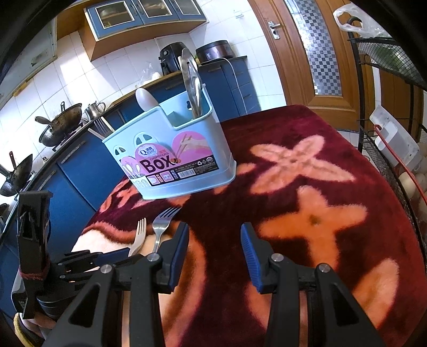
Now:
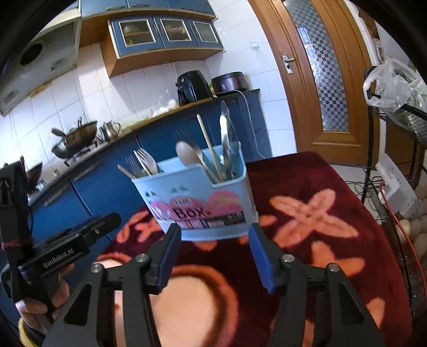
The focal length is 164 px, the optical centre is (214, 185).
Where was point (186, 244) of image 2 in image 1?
[159, 202]
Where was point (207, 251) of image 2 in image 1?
[180, 206]
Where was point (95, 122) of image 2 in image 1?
[79, 104]
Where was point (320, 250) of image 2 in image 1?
[309, 196]
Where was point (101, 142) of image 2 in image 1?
[86, 123]
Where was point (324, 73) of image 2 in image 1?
[313, 38]
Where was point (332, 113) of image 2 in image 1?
[324, 78]
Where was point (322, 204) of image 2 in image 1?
[310, 149]
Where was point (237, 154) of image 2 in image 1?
[202, 94]
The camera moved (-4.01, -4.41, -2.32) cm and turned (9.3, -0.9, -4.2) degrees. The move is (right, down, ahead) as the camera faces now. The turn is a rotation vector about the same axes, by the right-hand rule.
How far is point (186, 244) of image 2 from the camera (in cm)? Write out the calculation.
Match in image 1: (159, 202)
Lens distortion: small
Corrected for the turn = (159, 202) rotated by (-9.3, 0.9, 4.2) degrees = (158, 225)
Parallax in x = 158 − 186 = -28 px
Pixels from centre = 158 − 214 = -56 px
Depth = (focal length × move right − pixels from centre × move ahead) / parallax = (164 × (-4.01) − (-56) × (-2.32)) / (-28) = (-657.64 − 129.92) / (-28) = -787.56 / (-28) = 28.1 cm
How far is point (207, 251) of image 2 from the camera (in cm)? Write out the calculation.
Match in image 1: (180, 206)
Lens distortion: small
Corrected for the turn = (180, 206) rotated by (-9.3, 0.9, 4.2) degrees = (179, 231)
Parallax in x = 179 − 207 = -28 px
Pixels from centre = 179 − 214 = -35 px
Depth = (focal length × move right − pixels from centre × move ahead) / parallax = (164 × (-4.01) − (-35) × (-2.32)) / (-28) = (-657.64 − 81.2) / (-28) = -738.84 / (-28) = 26.4 cm
